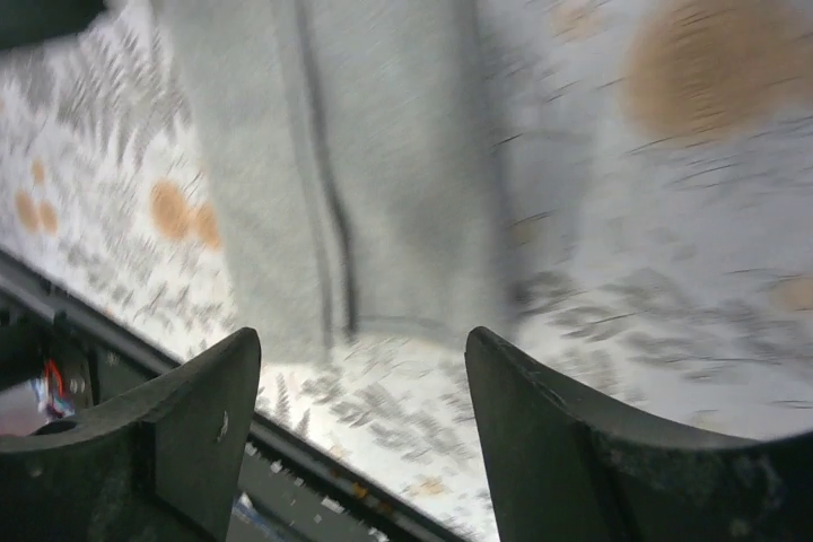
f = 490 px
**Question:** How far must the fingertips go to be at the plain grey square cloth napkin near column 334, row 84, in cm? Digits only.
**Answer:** 13.2

